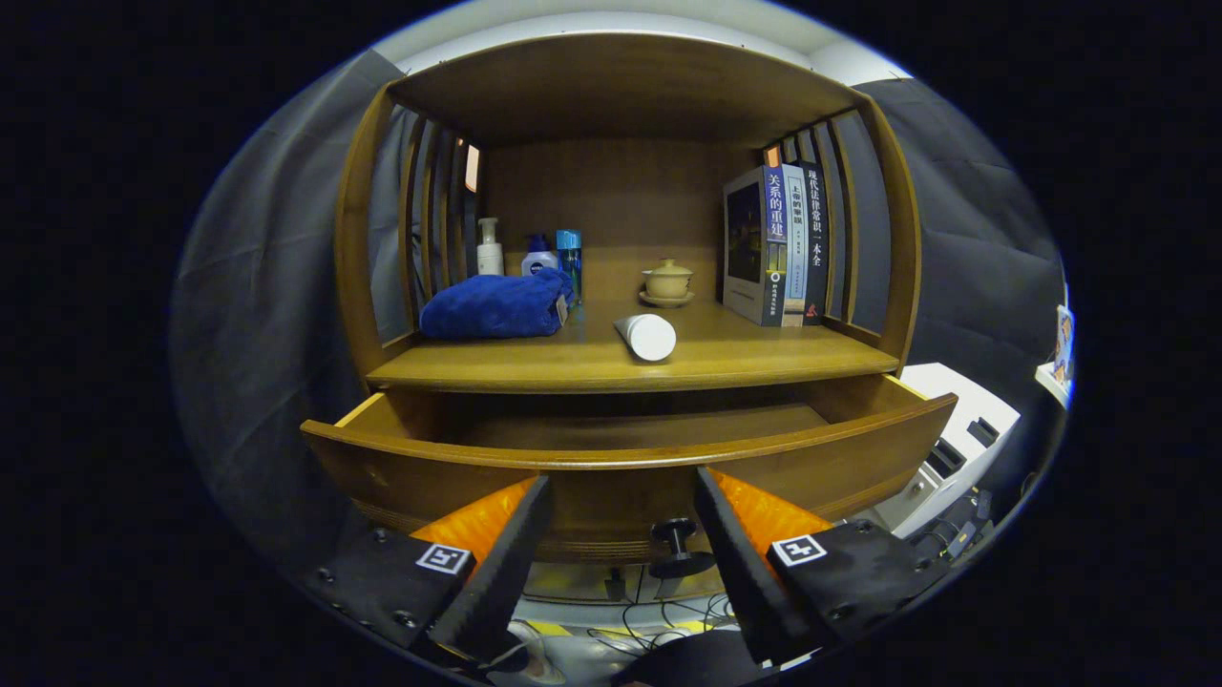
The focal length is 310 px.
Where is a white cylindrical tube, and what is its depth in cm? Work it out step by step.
Location: (647, 336)
Edges: (626, 345), (674, 329)
Size in the image = √((674 - 626)² + (345 - 329)²) = 51 px
Physical size ≈ 4.1 cm
Depth = focal length · physical size / size in the image = 310 · 4.1 / 51 = 24.9 cm
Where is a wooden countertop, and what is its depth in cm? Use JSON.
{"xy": [745, 358], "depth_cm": 26.6}
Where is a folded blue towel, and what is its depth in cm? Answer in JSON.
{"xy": [495, 305], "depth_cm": 32.1}
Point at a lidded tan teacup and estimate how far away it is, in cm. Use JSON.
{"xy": [667, 280], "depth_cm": 46.4}
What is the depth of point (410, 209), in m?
0.264
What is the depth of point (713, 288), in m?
0.567
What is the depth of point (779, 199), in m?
0.311
